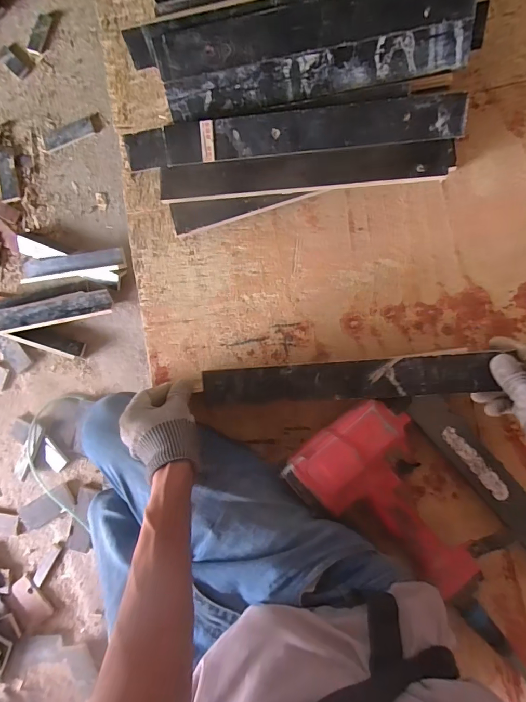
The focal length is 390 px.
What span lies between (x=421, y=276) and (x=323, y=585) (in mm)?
395

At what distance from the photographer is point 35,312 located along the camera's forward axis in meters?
1.299

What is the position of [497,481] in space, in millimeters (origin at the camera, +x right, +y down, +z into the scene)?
(284, 158, 475)

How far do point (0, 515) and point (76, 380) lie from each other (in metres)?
0.572

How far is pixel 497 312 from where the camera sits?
516mm

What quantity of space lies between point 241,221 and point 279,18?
235mm

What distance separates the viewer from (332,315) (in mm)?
544

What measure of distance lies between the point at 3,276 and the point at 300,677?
1.509 metres

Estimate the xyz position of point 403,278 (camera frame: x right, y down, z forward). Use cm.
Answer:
(19.0, -9.8, 53.1)

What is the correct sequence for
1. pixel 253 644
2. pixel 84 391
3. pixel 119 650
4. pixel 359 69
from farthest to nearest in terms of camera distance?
1. pixel 84 391
2. pixel 359 69
3. pixel 253 644
4. pixel 119 650

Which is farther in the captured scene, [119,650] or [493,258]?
[493,258]

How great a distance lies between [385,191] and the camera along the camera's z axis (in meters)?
0.530

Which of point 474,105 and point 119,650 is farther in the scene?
point 474,105

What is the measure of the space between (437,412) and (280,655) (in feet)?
1.025

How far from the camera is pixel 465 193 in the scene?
523 millimetres

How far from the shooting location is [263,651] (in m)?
0.372

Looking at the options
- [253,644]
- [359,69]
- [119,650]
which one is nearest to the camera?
[119,650]

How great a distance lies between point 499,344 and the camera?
1.534 ft

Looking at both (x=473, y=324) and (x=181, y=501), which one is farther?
(x=473, y=324)

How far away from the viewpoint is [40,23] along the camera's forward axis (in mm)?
1396

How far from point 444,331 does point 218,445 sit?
34.2 cm

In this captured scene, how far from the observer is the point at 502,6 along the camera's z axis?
20.36 inches

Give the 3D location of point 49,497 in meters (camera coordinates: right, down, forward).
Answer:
(-0.726, 0.499, 1.331)
